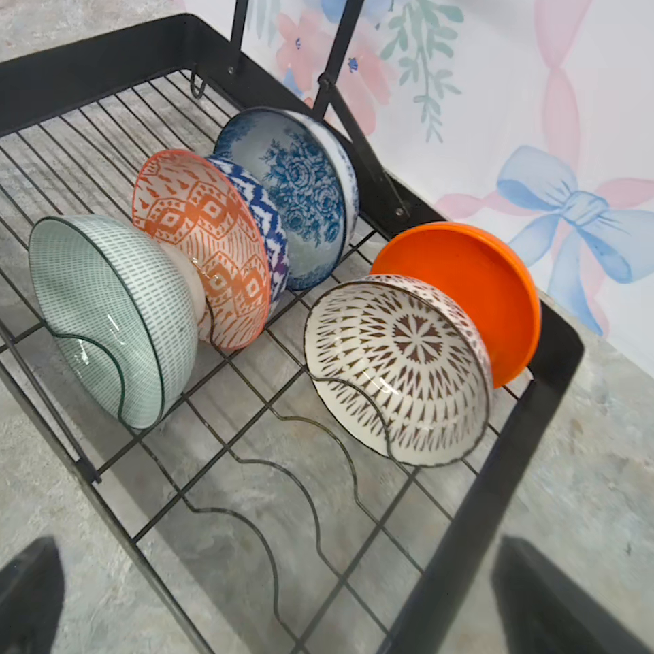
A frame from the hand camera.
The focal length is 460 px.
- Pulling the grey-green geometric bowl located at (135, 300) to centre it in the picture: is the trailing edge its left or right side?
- left
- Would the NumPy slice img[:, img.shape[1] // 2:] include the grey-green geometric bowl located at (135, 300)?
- no
